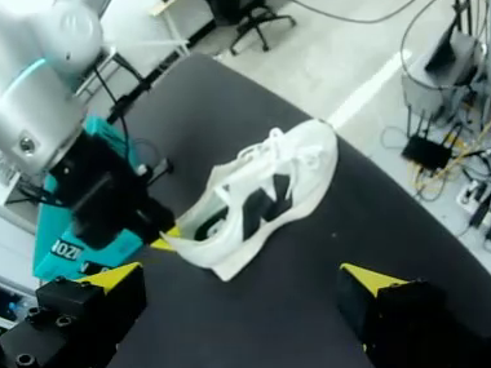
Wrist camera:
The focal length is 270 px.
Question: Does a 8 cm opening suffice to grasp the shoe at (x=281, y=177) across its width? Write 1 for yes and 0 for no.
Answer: 0

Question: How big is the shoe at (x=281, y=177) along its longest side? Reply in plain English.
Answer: The physical length of the shoe at (x=281, y=177) comes to roughly 27.9 cm.

